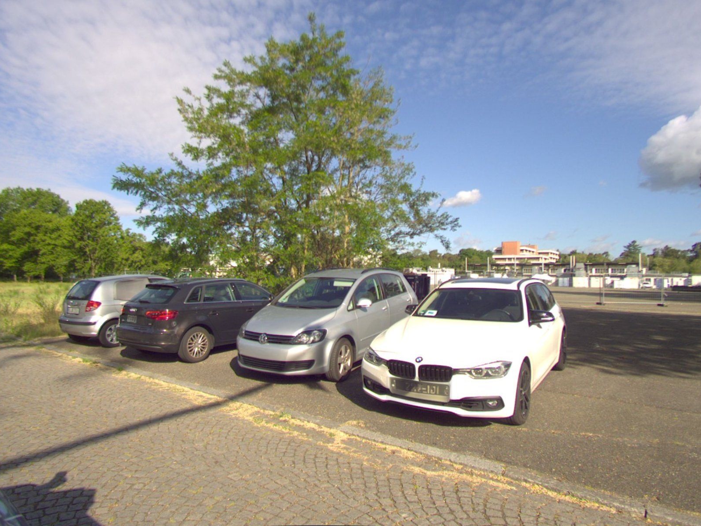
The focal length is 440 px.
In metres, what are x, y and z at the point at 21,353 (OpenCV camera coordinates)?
(-6.61, 1.76, 8.42)

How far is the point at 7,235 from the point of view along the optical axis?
6285 centimetres

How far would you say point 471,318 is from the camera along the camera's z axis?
5.48m

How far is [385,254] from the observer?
20.6 metres

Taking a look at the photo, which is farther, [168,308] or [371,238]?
[371,238]

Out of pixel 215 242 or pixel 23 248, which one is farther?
pixel 23 248

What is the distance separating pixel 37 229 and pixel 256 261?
69596mm

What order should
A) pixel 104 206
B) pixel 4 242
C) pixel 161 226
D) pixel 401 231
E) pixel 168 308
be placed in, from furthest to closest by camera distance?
1. pixel 4 242
2. pixel 104 206
3. pixel 401 231
4. pixel 161 226
5. pixel 168 308

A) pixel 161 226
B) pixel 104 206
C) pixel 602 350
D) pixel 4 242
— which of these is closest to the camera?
pixel 602 350

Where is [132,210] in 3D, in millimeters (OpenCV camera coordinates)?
(-6593, -1540, 12857)

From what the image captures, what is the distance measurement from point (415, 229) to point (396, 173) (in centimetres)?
273

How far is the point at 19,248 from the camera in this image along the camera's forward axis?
62874 mm

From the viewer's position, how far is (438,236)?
17.7m

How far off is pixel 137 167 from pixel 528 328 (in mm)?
13361

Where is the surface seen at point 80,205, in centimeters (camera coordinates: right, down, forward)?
(-3670, -755, 5736)

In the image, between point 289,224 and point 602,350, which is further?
point 289,224

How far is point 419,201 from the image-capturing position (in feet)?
62.7

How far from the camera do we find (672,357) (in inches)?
312

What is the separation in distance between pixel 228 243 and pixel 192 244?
1087 mm

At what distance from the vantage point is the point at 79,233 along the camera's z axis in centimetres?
5494

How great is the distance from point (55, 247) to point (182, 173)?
59.5 metres

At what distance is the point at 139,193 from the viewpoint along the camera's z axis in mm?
13087

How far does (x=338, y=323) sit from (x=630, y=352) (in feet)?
19.0
